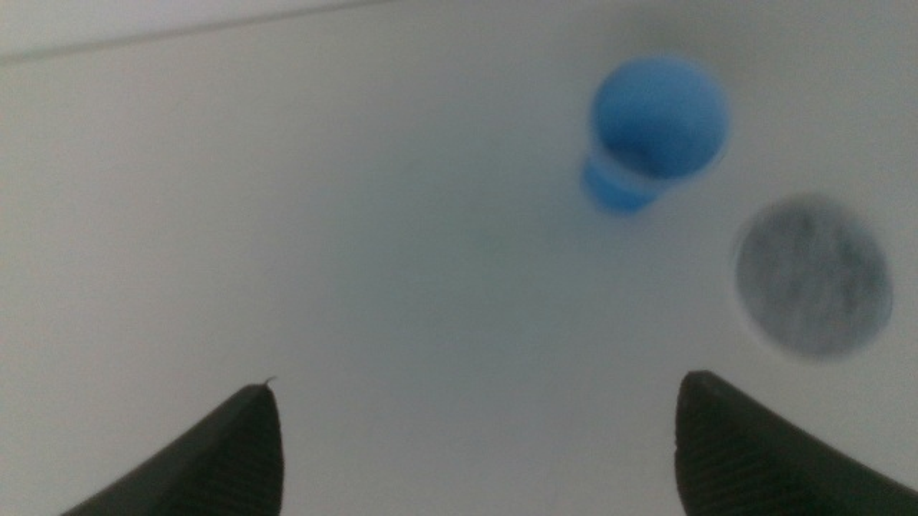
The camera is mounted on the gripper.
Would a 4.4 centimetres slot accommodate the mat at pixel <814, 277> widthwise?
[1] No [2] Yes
[1]
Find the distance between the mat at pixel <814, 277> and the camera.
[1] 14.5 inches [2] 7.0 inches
[1]
